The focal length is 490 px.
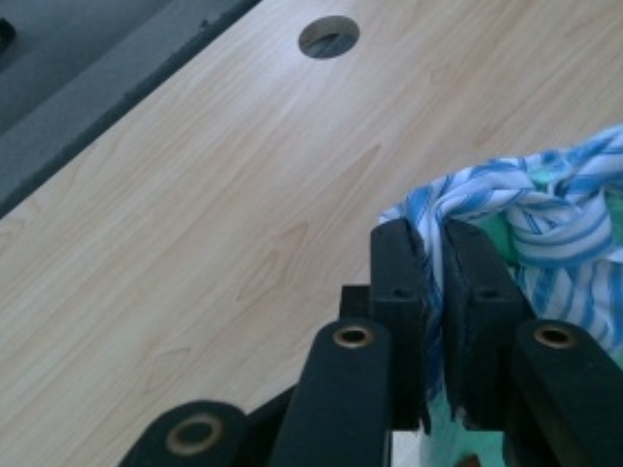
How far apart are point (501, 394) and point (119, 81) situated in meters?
1.422

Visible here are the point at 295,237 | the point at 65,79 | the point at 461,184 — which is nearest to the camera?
the point at 461,184

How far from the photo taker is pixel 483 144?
11.67 inches

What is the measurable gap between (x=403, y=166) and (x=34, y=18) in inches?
64.92

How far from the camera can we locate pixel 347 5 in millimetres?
391

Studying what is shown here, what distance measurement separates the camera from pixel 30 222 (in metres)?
0.363

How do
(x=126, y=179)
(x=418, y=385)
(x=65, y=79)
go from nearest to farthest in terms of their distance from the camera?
(x=418, y=385)
(x=126, y=179)
(x=65, y=79)

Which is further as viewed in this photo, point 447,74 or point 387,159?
point 447,74

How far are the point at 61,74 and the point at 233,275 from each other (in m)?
1.342

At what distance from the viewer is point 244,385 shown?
0.265 metres

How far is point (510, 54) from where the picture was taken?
32.5 cm

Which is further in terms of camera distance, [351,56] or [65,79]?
[65,79]

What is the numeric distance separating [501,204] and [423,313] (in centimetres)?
3.4

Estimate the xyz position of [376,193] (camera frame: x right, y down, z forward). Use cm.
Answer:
(4.1, -2.5, 30.0)

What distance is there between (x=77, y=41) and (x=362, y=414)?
5.405ft

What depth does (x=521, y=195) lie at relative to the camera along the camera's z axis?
0.094m

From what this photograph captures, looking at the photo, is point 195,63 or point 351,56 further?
point 195,63

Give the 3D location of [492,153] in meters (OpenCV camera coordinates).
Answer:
(0.113, -0.050, 0.291)

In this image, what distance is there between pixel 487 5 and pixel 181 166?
0.840ft

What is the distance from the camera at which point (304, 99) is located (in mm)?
353

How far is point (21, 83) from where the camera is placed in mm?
1423

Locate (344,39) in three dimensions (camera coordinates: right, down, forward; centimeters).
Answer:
(2.7, -15.2, 37.8)

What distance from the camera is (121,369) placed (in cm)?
28.9
